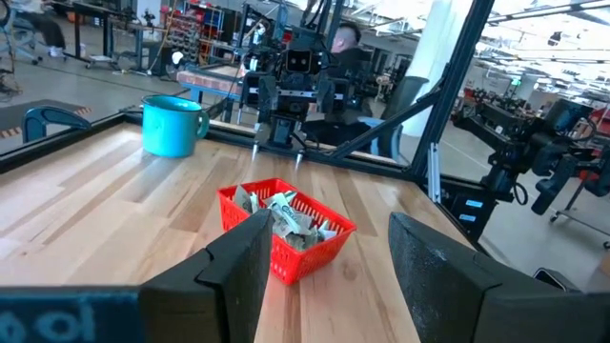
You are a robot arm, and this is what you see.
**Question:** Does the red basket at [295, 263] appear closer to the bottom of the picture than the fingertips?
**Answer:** Yes.

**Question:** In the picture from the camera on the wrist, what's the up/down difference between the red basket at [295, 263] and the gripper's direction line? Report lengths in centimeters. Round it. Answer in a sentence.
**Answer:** The up/down offset of the red basket from the tool axis, in the end effector's frame, is 14 centimeters down.

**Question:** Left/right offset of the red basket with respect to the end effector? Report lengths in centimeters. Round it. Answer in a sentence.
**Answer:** The left/right gap between the gripper fingers and the red basket measures 2 centimeters left.

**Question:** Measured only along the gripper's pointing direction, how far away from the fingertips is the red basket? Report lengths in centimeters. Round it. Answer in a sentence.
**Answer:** The along-axis distance from the fingertips to the red basket works out to 18 centimeters.

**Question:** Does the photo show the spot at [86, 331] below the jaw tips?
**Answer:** Yes.

